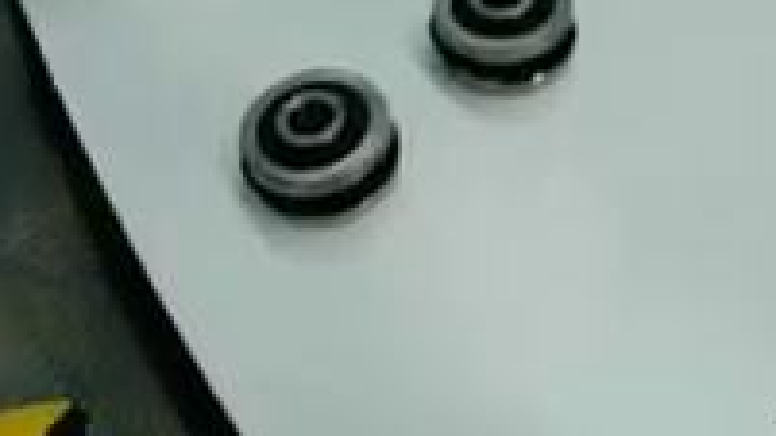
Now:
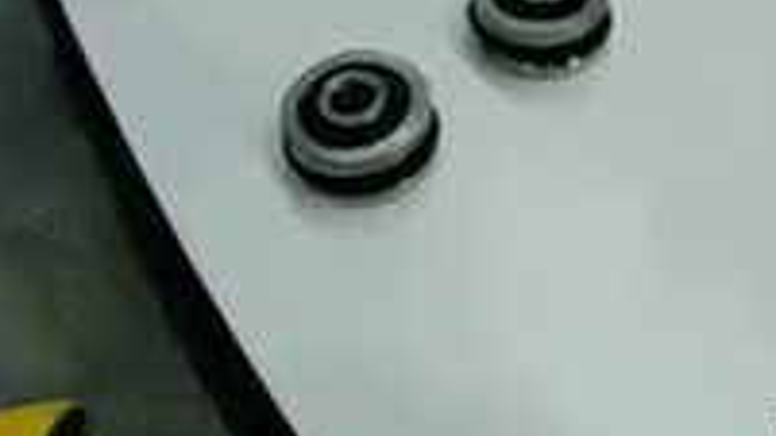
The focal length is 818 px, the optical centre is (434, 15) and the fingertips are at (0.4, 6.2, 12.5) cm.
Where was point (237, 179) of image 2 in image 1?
[199, 201]
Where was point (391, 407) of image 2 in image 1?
[353, 429]
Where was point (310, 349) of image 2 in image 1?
[275, 373]
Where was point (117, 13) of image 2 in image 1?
[85, 31]
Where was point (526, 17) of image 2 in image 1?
[488, 34]
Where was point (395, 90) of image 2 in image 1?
[354, 109]
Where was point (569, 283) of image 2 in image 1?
[533, 301]
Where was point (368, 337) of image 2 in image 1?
[329, 359]
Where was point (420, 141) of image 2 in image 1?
[380, 160]
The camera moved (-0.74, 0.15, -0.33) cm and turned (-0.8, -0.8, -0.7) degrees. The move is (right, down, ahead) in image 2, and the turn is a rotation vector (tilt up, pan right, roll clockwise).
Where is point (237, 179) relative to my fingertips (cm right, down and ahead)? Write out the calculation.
Same point in image 1: (199, 201)
Lens distortion: too large to triangulate
Estimated depth ≈ 23.0 cm
Right of the camera ≈ -5.7 cm
Down from the camera ≈ 4.8 cm
From the fingertips = (right, down, depth) - fingertips = (-5.7, 4.8, 23.0) - (0.4, 6.2, 12.5) = (-6.1, -1.4, 10.5) cm
Between the fingers? no
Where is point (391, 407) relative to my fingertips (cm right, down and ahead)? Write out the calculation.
Same point in image 1: (353, 429)
Lens distortion: too large to triangulate
Estimated depth ≈ 17.6 cm
Right of the camera ≈ -1.0 cm
Down from the camera ≈ 9.2 cm
From the fingertips = (right, down, depth) - fingertips = (-1.0, 9.2, 17.6) - (0.4, 6.2, 12.5) = (-1.4, 3.0, 5.1) cm
Between the fingers? no
